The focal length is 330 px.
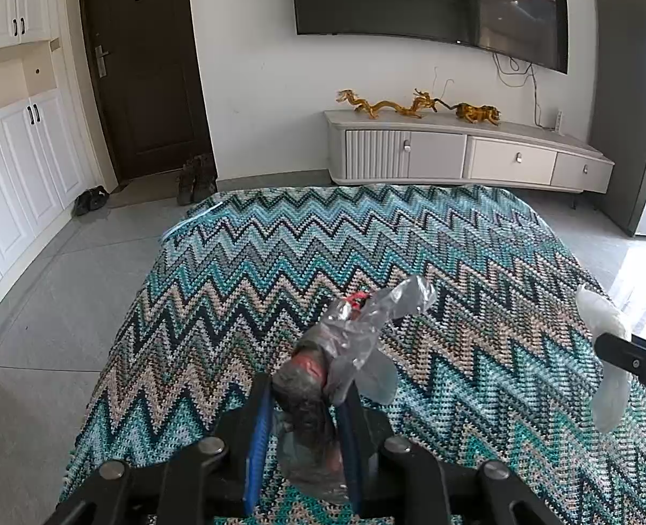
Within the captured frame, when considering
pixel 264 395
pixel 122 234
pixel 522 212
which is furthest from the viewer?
pixel 122 234

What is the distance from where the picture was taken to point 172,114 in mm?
1954

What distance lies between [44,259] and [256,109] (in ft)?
4.769

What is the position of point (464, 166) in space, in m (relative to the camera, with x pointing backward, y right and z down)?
(-1.452, 0.682, -0.475)

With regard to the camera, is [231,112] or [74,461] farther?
[231,112]

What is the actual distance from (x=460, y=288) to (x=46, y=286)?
1.728 meters

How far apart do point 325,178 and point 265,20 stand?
34.27 inches

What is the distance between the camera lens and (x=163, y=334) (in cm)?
29.3

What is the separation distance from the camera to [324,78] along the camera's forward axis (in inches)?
55.47

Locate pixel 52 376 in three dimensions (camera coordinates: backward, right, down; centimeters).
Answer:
(-79.4, -92.4, 36.3)

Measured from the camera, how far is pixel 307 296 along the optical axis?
0.339 metres

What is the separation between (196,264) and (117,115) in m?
2.302

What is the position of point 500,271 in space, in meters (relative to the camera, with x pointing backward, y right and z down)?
(-0.366, 0.219, 0.007)

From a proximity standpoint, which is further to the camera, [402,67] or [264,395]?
[402,67]

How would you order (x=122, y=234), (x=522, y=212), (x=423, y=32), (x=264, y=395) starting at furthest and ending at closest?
(x=122, y=234), (x=423, y=32), (x=522, y=212), (x=264, y=395)

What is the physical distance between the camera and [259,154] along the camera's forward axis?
163.8 centimetres

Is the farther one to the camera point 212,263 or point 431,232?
point 431,232

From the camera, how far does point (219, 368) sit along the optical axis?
0.264 metres

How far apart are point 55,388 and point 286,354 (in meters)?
1.022

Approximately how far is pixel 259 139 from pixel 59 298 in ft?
4.051

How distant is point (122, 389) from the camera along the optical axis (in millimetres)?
239

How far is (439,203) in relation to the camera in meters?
0.512

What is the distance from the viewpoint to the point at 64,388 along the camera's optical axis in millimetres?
762
